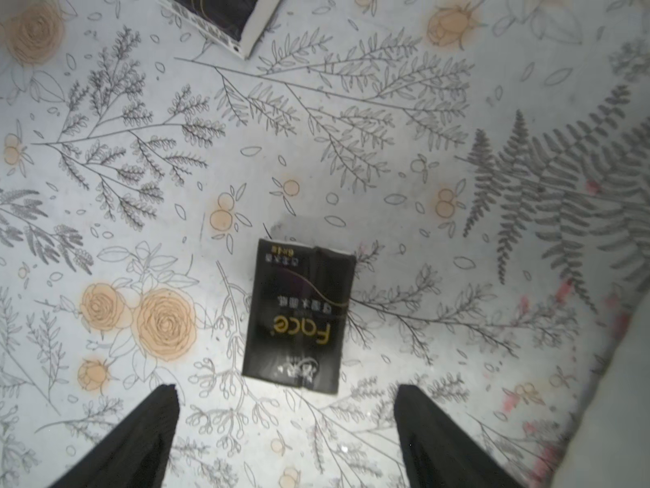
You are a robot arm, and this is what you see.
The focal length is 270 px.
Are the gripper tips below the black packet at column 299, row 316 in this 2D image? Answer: yes
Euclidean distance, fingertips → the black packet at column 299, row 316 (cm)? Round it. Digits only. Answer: 4
